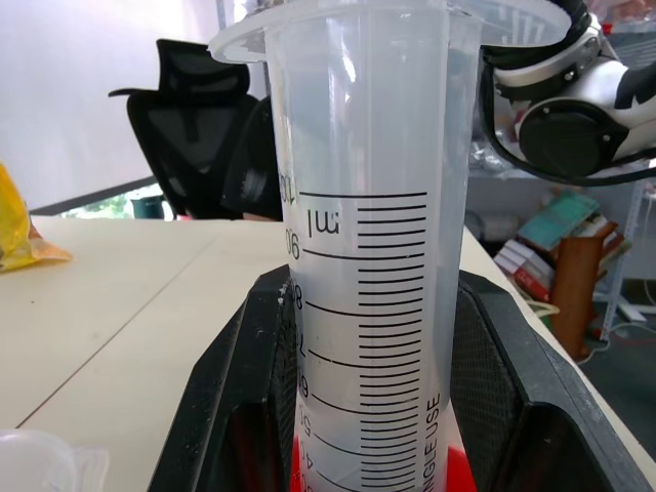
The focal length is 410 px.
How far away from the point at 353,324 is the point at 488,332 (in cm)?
2.3

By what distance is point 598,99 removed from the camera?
262 mm

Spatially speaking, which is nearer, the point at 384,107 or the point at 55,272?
the point at 384,107

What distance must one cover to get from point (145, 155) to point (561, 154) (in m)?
0.952

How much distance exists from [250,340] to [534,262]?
1.363 metres

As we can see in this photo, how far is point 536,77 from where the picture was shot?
0.265m

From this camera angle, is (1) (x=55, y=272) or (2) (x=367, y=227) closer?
(2) (x=367, y=227)

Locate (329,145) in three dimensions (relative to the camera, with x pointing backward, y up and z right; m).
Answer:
(-0.067, 0.017, 0.000)

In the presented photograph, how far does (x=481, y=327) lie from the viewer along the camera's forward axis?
7.1 cm

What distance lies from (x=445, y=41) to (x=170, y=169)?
104.7cm

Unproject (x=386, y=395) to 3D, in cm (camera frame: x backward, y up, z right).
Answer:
(-7.8, -2.8, 1.1)

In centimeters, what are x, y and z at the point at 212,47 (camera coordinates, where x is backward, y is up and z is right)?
(-8.4, 4.2, -2.4)

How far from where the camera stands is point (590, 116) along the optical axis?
10.43 inches

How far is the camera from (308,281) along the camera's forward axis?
78 millimetres

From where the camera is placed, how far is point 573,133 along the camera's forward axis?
272 millimetres

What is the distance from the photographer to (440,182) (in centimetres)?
6.9

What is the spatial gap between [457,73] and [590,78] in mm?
258

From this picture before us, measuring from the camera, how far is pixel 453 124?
2.69 inches

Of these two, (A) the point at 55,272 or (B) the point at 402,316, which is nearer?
(B) the point at 402,316

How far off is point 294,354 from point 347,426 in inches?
0.71

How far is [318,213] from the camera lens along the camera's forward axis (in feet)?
0.234
